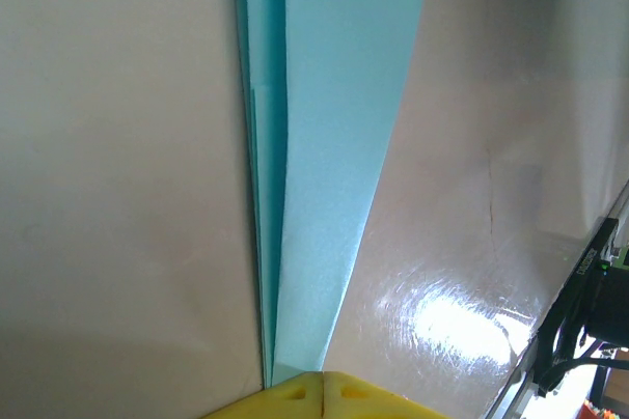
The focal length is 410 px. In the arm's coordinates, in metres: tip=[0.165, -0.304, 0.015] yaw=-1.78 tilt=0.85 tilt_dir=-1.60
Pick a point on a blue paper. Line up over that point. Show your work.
Blue paper: pixel (349, 40)
Spot straight below the gripper: (311, 387)
Gap right in the image ≈ 0.009 m
Gap up in the image ≈ 0.074 m
Image right, in the arm's axes = (cos(yaw), sin(yaw)) = (cos(-1.78), sin(-1.78)) = (-0.208, -0.978)
Image up, in the arm's axes = (-sin(yaw), cos(yaw)) = (0.978, -0.208)
Move = gap right · image right + gap up · image up = 0.009 · (-0.208, -0.978) + 0.074 · (0.978, -0.208) = (0.070, -0.024) m
New position = tip + move = (0.165, -0.304) + (0.070, -0.024) = (0.235, -0.328) m
Length of the move = √(0.070² + (-0.024)²) = 0.074 m
Already lined up (within 0.02 m)? 0.074 ≥ 0.02, so no
